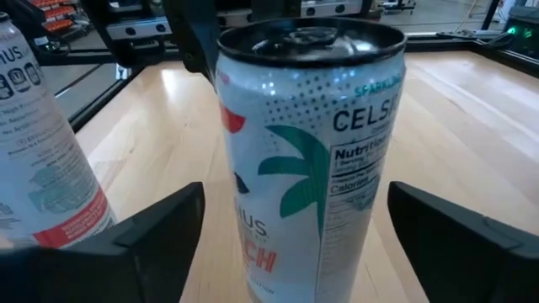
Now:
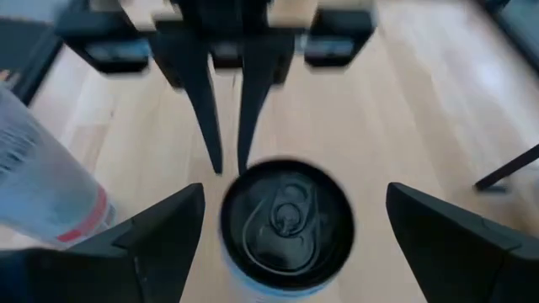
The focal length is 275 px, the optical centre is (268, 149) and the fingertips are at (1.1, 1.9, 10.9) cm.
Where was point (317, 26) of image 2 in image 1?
out of view
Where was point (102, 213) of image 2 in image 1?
[100, 218]
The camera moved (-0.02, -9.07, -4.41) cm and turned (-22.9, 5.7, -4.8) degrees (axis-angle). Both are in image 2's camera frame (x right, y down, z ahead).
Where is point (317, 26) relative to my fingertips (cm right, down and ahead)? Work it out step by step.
In image 1: out of view, so can't triangulate
Depth ≈ 16.6 cm
Right of the camera = (x − centre x) × depth ÷ focal length = (317 − 268) × 16.6 ÷ 275 = 3.0 cm
Down from the camera = (y − centre y) × depth ÷ focal length = (26 − 149) × 16.6 ÷ 275 = -7.4 cm
Offset = (right, down, depth) − fingertips = (3.0, -7.4, 16.6) − (1.1, 1.9, 10.9) = (1.9, -9.3, 5.7) cm
Would closing now pinch that exact spot? no
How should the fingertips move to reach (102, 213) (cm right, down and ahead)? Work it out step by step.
In image 1: (100, 218)
Lens distortion: small
Without the rotation = (100, 218) rotated by (22.9, -5.7, 4.8) degrees = (61, 91)
Shift in y = 91 − 213 = -122 px
Pixels from centre = 91 − 149 = -58 px
Depth = (focal length × move down − pixels from centre × move ahead) ÷ shift = (275 × (-9.07) − (-58) × (-4.41)) ÷ (-122) = (-2494.25 − 255.78) ÷ (-122) = -2750.03 ÷ (-122) = 22.5 cm
Right of the camera = (x − centre x) × depth ÷ focal length = (102 − 268) × 22.5 ÷ 275 = -13.6 cm
Down from the camera = (y − centre y) × depth ÷ focal length = (213 − 149) × 22.5 ÷ 275 = 5.2 cm
Offset = (right, down, depth) − fingertips = (-13.6, 5.2, 22.5) − (1.1, 1.9, 10.9) = (-14.7, 3.3, 11.6) cm
Would closing now pinch that exact spot? no
